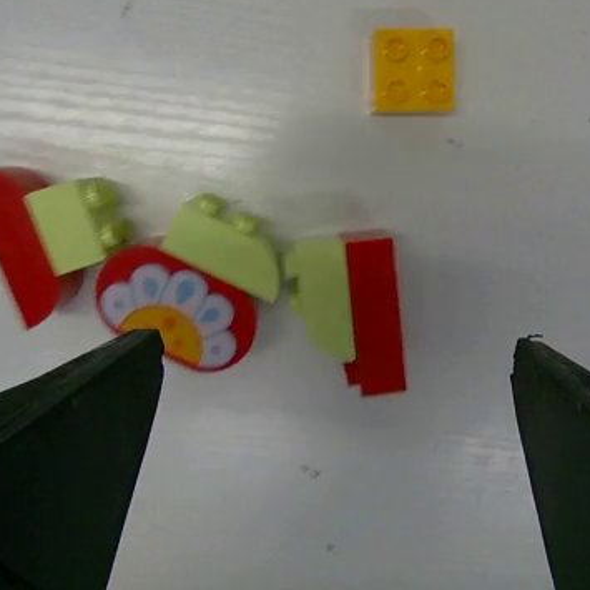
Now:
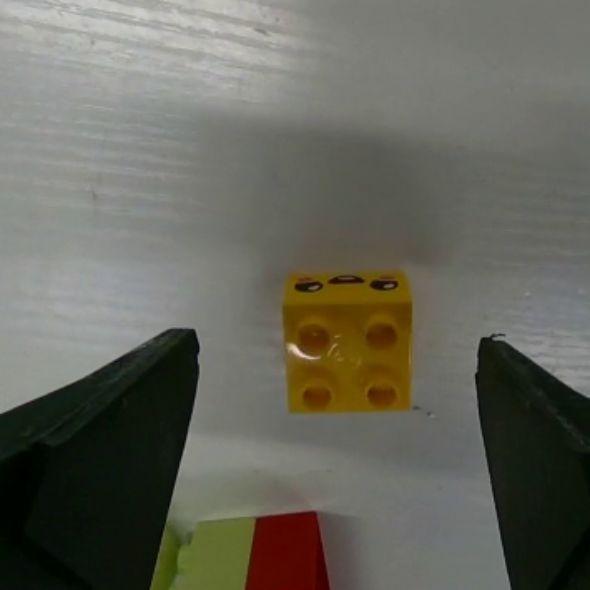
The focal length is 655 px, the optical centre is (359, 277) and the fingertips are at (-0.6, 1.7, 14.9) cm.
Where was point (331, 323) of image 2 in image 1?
[405, 39]
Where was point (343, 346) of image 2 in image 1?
[412, 57]
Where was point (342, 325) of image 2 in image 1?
[412, 41]
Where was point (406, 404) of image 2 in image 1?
[451, 108]
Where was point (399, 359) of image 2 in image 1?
[447, 71]
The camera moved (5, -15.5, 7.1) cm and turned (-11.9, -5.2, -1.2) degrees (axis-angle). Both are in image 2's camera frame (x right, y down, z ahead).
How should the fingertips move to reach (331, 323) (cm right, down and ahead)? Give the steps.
Same point in image 1: (405, 39)
Lens distortion: small
Corrected for the turn = (405, 39) rotated by (11.9, 5.2, 1.2) degrees = (481, -132)
Parallax in y = -132 - 323 = -455 px
Pixels from centre = -132 - 277 = -409 px
Depth = (focal length * move down - pixels from centre * move ahead) / parallax = (655 * (-15.5) - (-409) * 7.1) / (-455) = (-10152.5 - (-2903.9)) / (-455) = -7248.6 / (-455) = 15.9 cm
Right of the camera = (x - centre x) * depth / focal length = (331 - 359) * 15.9 / 655 = -0.7 cm
Down from the camera = (y - centre y) * depth / focal length = (323 - 277) * 15.9 / 655 = 1.1 cm
Offset = (right, down, depth) - fingertips = (-0.7, 1.1, 15.9) - (-0.6, 1.7, 14.9) = (-0.1, -0.6, 1.0) cm
Would the fingertips close on that exact spot? maybe
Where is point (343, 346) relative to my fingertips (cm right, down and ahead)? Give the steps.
Same point in image 1: (412, 57)
Lens distortion: small
Corrected for the turn = (412, 57) rotated by (11.9, 5.2, 1.2) degrees = (488, -110)
Parallax in y = -110 - 346 = -456 px
Pixels from centre = -110 - 277 = -387 px
Depth = (focal length * move down - pixels from centre * move ahead) / parallax = (655 * (-15.5) - (-387) * 7.1) / (-456) = (-10152.5 - (-2747.7)) / (-456) = -7404.8 / (-456) = 16.2 cm
Right of the camera = (x - centre x) * depth / focal length = (343 - 359) * 16.2 / 655 = -0.4 cm
Down from the camera = (y - centre y) * depth / focal length = (346 - 277) * 16.2 / 655 = 1.7 cm
Offset = (right, down, depth) - fingertips = (-0.4, 1.7, 16.2) - (-0.6, 1.7, 14.9) = (0.2, 0.0, 1.3) cm
Would the fingertips close on that exact spot? maybe
